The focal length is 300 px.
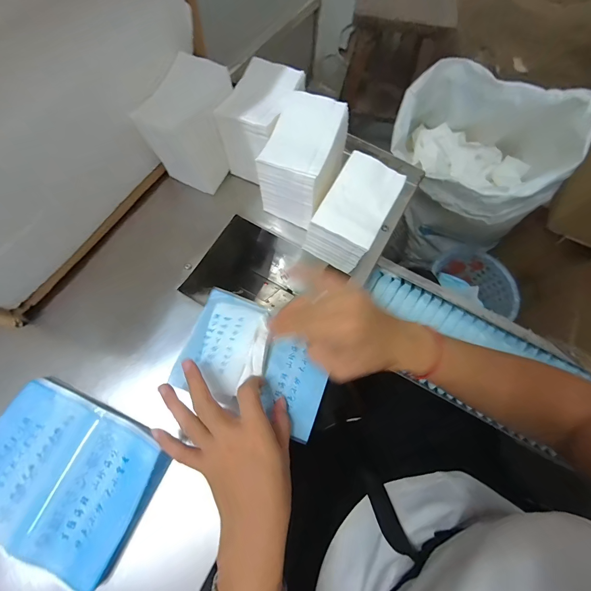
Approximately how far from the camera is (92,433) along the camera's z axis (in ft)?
0.986

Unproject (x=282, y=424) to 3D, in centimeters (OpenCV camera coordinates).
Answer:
(-1.2, 12.7, 30.4)

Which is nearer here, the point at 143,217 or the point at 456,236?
the point at 143,217

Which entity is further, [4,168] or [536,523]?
[4,168]

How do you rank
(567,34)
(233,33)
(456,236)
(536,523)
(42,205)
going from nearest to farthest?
(536,523)
(42,205)
(456,236)
(567,34)
(233,33)

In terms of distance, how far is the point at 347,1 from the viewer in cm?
117.5

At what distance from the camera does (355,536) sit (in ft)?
1.140

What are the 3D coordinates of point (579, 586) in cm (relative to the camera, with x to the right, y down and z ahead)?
(15.3, 15.6, 16.4)

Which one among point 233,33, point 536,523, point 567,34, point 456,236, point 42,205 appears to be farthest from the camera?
point 233,33

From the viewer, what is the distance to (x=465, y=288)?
0.992 metres

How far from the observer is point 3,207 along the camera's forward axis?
1.041 ft

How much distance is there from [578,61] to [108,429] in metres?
1.681

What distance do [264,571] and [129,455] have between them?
157mm

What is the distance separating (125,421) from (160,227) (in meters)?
0.226

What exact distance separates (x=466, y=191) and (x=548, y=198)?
14.1 cm

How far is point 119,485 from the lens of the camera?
0.287 m

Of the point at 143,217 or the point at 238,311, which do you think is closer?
the point at 238,311

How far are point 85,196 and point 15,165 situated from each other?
0.224 feet

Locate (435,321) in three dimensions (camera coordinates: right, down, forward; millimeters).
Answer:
(192, 36, 413)

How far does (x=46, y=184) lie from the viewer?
0.348 metres

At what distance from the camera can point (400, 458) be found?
624 mm

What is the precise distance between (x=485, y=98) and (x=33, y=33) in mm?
818

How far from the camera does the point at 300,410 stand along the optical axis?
326mm
